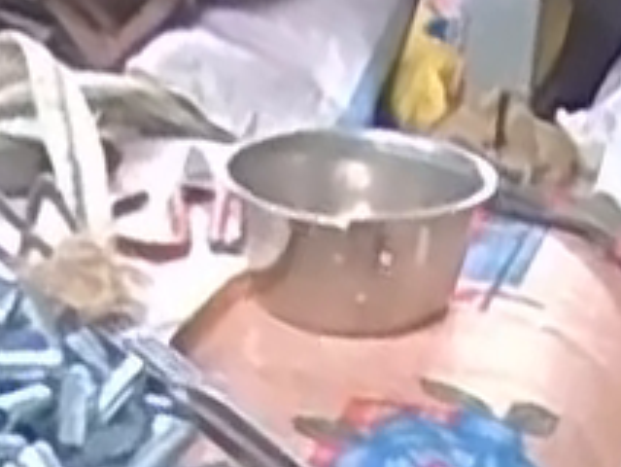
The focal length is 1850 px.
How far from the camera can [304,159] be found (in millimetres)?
899

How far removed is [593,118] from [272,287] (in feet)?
6.167

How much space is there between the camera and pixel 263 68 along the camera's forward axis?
8.442 ft

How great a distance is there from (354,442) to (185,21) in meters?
1.911

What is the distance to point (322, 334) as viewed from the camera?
823 mm

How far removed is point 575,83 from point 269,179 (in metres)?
1.798

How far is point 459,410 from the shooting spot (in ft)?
2.473

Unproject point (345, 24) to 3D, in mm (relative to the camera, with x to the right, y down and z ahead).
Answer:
(47, -275, 2476)

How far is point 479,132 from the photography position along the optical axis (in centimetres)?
259.7

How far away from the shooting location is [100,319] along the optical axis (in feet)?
2.392

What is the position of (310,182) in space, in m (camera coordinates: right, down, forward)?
(0.000, -0.025, 0.908)

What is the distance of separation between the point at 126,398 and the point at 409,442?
0.110 metres

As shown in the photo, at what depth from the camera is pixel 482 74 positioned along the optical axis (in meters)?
2.577

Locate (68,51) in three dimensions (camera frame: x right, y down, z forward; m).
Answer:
(-0.324, -0.245, 2.588)

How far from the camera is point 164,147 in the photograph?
1054mm

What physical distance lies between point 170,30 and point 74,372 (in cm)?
194.8

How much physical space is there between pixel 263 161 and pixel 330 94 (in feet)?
5.299

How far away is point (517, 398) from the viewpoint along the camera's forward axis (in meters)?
0.769
